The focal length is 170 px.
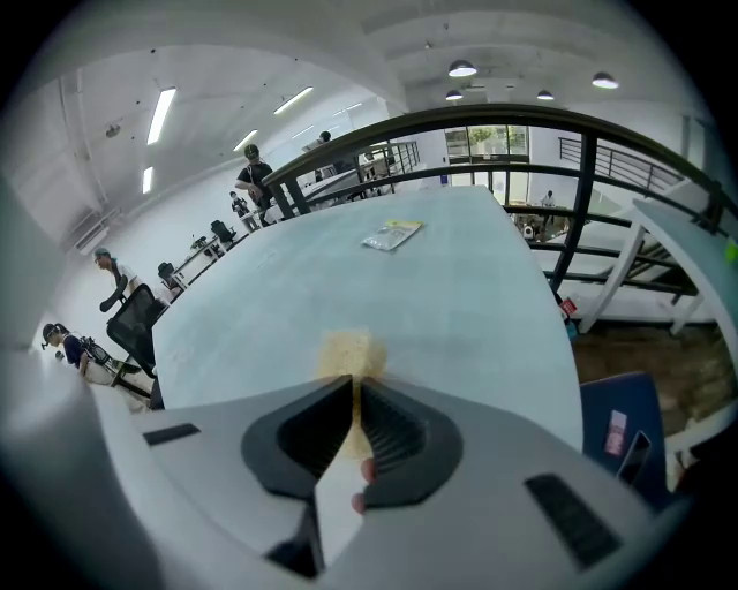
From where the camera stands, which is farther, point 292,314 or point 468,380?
point 292,314

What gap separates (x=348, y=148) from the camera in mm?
610

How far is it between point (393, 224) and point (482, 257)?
19.8cm

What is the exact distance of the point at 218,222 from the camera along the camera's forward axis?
444.0 cm

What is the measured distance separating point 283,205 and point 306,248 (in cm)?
81.5

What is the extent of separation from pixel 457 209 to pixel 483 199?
0.295 ft

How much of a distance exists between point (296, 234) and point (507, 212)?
842mm

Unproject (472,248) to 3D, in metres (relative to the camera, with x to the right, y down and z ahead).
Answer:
(0.165, -0.067, 0.223)

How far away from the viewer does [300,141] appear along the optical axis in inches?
162.37

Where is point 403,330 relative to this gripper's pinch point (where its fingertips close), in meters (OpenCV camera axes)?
(0.051, -0.017, 0.062)

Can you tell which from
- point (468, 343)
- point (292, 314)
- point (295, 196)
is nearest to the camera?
point (468, 343)

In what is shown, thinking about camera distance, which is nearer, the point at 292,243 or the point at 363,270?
the point at 363,270

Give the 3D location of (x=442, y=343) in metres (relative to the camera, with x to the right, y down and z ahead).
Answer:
(0.075, 0.045, 0.144)

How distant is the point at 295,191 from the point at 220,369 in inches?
39.27

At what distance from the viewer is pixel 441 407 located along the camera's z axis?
0.111 m

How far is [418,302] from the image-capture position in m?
0.187

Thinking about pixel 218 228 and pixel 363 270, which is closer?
pixel 363 270

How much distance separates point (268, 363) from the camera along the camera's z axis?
0.189 metres

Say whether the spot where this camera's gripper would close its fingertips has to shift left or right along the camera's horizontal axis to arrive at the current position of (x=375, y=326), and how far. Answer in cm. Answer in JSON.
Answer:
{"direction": "right", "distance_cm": 2.5}

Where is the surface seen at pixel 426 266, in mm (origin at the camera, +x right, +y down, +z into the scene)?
(91, -37, 226)

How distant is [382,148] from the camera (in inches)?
93.63

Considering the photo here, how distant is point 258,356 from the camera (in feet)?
0.664

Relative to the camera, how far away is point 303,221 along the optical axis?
64.1cm

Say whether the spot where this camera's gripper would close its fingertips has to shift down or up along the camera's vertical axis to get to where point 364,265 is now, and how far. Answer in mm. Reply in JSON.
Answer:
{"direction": "up", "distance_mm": 99}

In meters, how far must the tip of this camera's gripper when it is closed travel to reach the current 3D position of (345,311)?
0.112

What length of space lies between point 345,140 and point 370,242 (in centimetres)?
61.4

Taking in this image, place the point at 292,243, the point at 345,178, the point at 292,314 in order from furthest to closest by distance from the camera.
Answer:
the point at 345,178, the point at 292,243, the point at 292,314
